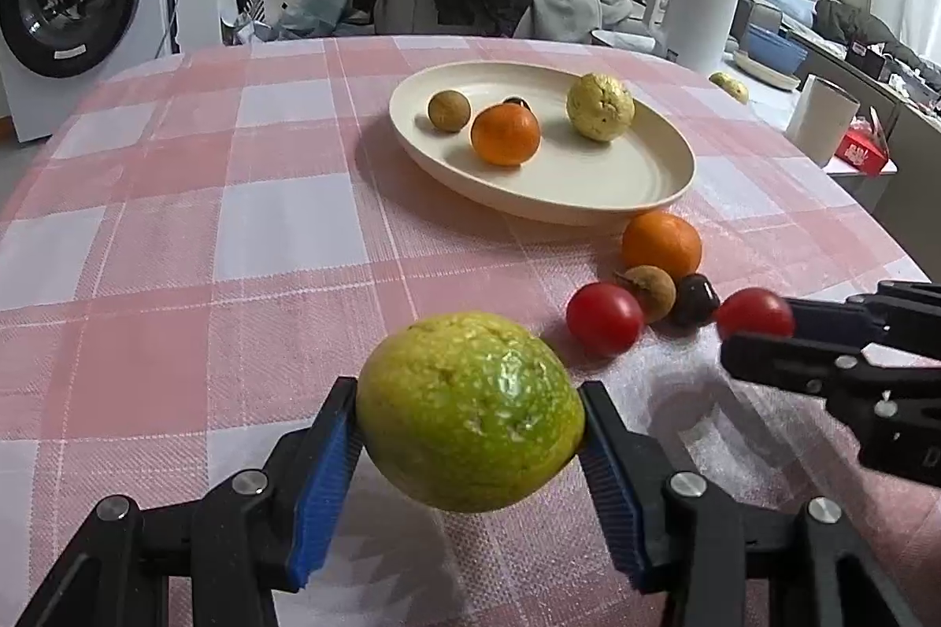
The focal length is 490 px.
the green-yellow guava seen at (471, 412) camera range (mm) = 94
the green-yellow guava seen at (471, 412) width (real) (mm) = 48
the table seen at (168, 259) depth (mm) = 241
